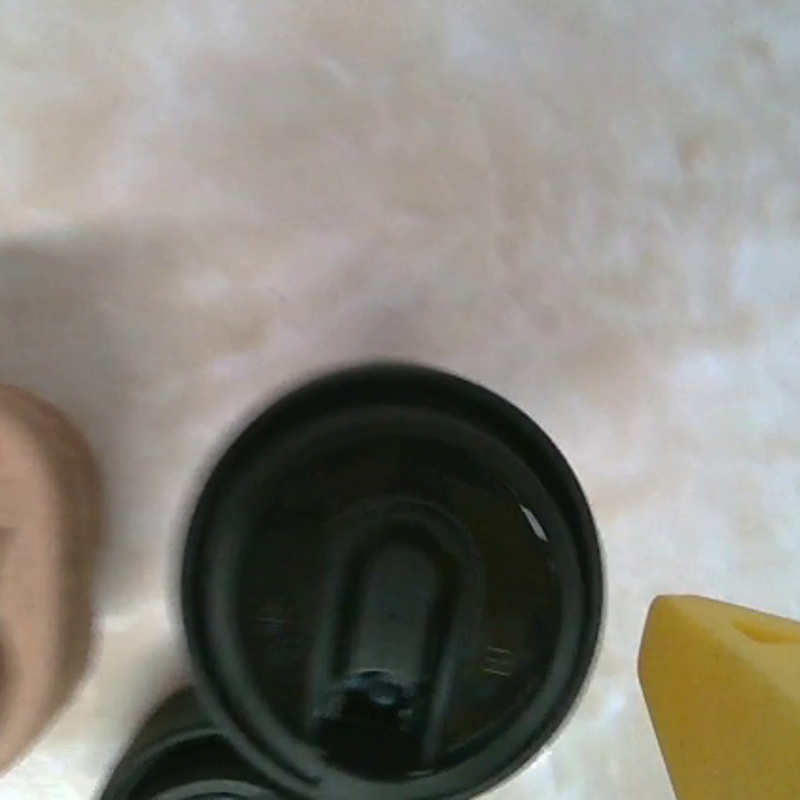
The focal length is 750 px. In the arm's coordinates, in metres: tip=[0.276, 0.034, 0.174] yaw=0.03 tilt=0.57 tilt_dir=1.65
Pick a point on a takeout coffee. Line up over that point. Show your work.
Takeout coffee: at (389, 584)
Where the gripper would land: (319, 565)
Offset right in the picture ~ 0.014 m
Offset up in the picture ~ -0.003 m
Picture right, in the arm's axes = (cos(yaw), sin(yaw)) = (cos(0.03), sin(0.03)) = (1.000, 0.030)
Picture up, in the arm's axes = (-sin(yaw), cos(yaw)) = (-0.030, 1.000)
Move = offset right * picture right + offset up * picture up = 0.014 * (1.000, 0.030) + (-0.003) * (-0.030, 1.000) = (0.014, -0.003) m
Target = tip + move = (0.276, 0.034) + (0.014, -0.003) = (0.290, 0.031) m
Length of the move = sqrt(0.014**2 + (-0.003)**2) = 0.014 m
Lined up before the move (within 0.02 m)? 0.014 < 0.02, so yes
